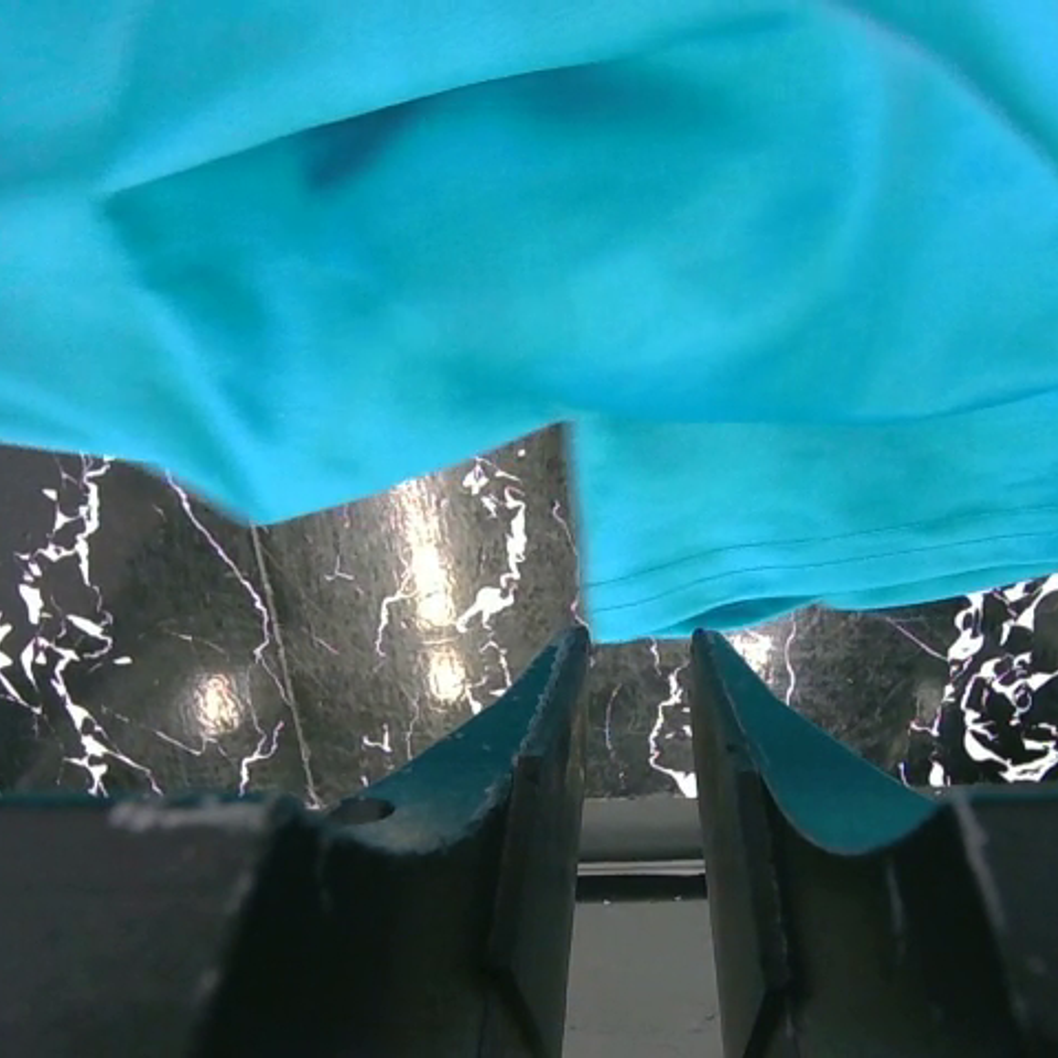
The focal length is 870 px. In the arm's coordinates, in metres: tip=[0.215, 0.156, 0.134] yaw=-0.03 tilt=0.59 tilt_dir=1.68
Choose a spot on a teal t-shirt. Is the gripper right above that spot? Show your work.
Teal t-shirt: pixel (829, 263)
Where the gripper would land: (669, 522)
Offset right in the image ≈ 0.038 m
Offset up in the image ≈ 0.064 m
Image right, in the arm's axes = (cos(yaw), sin(yaw)) = (cos(-0.03), sin(-0.03)) = (1.000, -0.030)
Image up, in the arm's axes = (-sin(yaw), cos(yaw)) = (0.030, 1.000)
Move = offset right · image right + offset up · image up = 0.038 · (1.000, -0.030) + 0.064 · (0.030, 1.000) = (0.040, 0.063) m
Goal = tip + move = (0.215, 0.156) + (0.040, 0.063) = (0.255, 0.219) m
Length of the move = √(0.040² + 0.063²) = 0.075 m
Lined up (within 0.02 m)? 0.075 ≥ 0.02, so no
